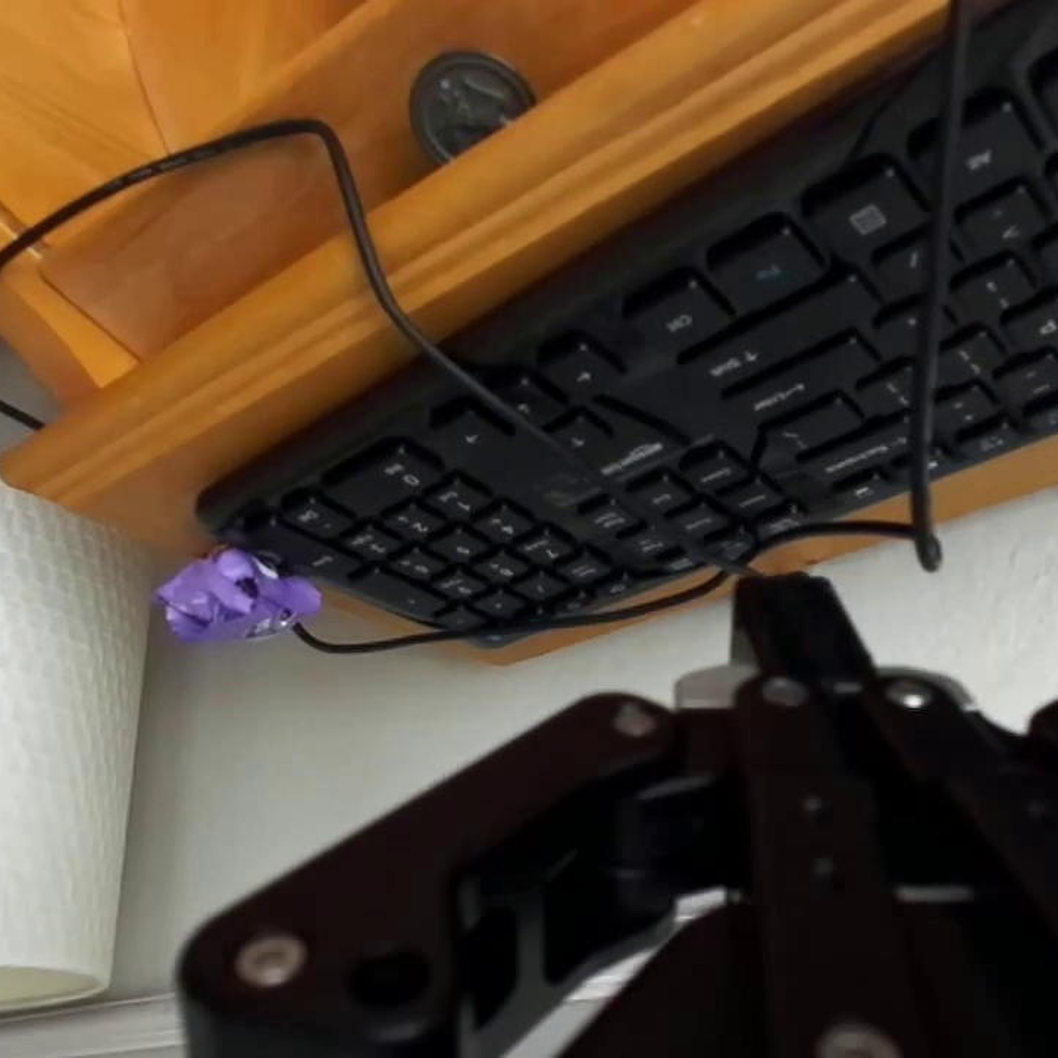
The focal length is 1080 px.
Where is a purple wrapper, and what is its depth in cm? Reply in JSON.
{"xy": [231, 600], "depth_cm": 33.6}
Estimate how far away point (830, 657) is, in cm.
13.9
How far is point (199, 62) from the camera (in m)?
0.401
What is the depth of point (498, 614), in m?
0.385
